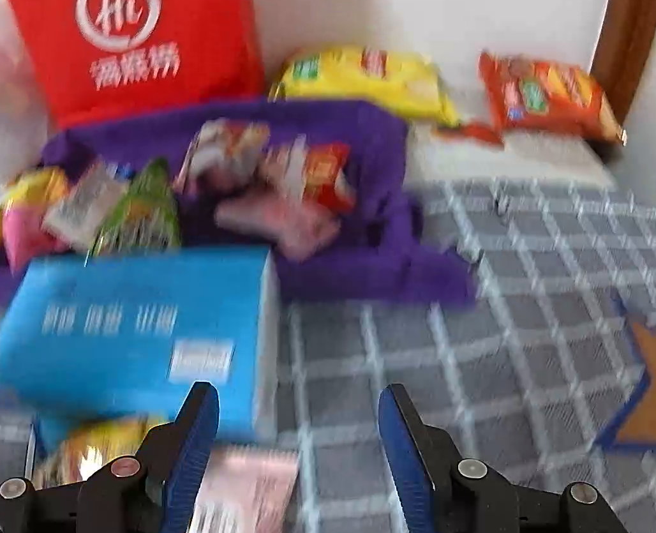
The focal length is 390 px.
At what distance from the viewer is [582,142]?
394mm

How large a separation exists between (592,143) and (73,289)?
22.35 inches

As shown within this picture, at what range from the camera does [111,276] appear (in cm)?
17.8

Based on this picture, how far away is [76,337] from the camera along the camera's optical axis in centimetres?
15.6

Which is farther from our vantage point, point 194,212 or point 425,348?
point 194,212

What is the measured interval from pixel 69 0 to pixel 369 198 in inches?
12.88

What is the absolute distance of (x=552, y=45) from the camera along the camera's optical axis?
40.0cm

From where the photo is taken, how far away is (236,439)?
0.515ft

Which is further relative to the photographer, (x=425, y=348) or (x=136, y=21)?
(x=136, y=21)

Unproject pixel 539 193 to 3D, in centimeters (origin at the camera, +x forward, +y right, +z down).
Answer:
(30.3, 18.4, -6.5)

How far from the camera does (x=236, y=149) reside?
248mm

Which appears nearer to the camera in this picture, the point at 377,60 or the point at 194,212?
the point at 194,212

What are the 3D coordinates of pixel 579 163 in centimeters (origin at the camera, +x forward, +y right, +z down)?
(36.1, 27.8, -11.6)

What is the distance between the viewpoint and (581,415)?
18.4 cm

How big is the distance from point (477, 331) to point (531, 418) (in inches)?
2.46

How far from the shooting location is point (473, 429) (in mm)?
186

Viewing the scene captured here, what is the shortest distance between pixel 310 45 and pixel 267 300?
0.361 m

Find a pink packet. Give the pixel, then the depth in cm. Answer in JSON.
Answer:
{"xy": [233, 522], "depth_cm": 14.8}
